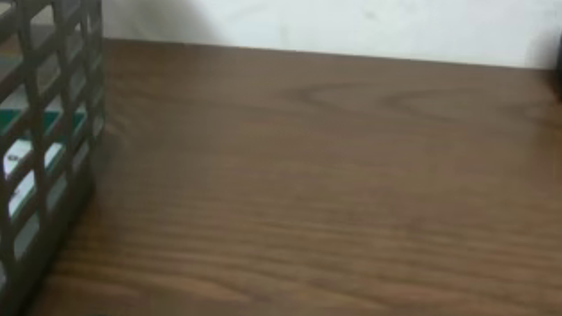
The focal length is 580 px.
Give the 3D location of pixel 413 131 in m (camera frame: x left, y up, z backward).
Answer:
(-0.110, 0.022, -0.473)

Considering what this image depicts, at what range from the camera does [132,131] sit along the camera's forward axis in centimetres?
47.3

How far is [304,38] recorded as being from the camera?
0.609 metres

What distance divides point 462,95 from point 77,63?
340mm

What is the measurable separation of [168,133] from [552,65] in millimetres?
399

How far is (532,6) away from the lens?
555mm

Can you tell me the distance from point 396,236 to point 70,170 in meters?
0.205

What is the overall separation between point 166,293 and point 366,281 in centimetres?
11.2

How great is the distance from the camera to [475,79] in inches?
21.96

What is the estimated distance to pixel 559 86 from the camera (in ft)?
1.805

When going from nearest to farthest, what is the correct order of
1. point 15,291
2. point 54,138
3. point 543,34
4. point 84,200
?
point 15,291
point 54,138
point 84,200
point 543,34

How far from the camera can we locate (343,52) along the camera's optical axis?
1.992 ft

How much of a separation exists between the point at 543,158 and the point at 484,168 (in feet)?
0.186

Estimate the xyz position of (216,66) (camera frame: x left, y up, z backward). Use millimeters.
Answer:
(61, 89, -578)

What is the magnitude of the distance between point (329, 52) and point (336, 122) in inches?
5.79

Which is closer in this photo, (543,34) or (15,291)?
(15,291)

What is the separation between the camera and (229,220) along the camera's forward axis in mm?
382

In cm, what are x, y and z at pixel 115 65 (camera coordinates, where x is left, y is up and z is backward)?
(15.6, 8.9, -57.4)

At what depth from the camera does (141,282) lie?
33.8 centimetres

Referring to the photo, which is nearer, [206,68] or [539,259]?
[539,259]

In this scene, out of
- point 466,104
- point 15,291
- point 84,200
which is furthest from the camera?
point 466,104

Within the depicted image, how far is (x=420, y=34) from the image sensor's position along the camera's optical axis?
0.587 meters

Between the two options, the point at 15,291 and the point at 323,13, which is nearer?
the point at 15,291
